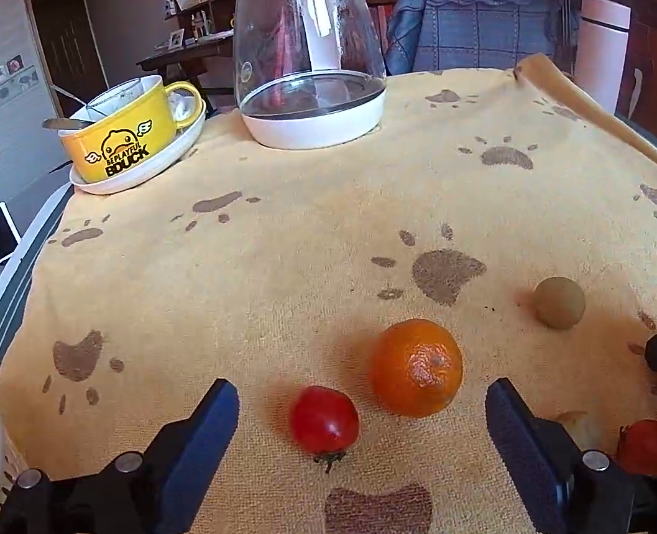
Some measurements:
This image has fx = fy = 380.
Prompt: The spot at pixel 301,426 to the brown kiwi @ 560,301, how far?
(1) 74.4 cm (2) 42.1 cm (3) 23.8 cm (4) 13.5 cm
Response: (4)

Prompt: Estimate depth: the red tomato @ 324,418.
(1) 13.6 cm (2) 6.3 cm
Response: (1)

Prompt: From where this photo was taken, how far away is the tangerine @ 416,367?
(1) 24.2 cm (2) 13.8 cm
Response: (2)

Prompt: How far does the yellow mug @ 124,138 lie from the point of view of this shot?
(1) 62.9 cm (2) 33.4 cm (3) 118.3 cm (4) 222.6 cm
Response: (2)

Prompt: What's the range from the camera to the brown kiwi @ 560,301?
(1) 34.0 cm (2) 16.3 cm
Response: (2)

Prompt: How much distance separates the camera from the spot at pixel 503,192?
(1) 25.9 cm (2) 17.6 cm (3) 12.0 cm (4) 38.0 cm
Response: (1)

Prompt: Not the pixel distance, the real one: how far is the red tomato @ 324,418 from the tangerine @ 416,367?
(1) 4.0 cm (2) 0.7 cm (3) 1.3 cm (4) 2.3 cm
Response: (1)

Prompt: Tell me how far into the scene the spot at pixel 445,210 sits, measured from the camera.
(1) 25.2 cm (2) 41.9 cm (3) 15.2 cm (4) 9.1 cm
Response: (1)

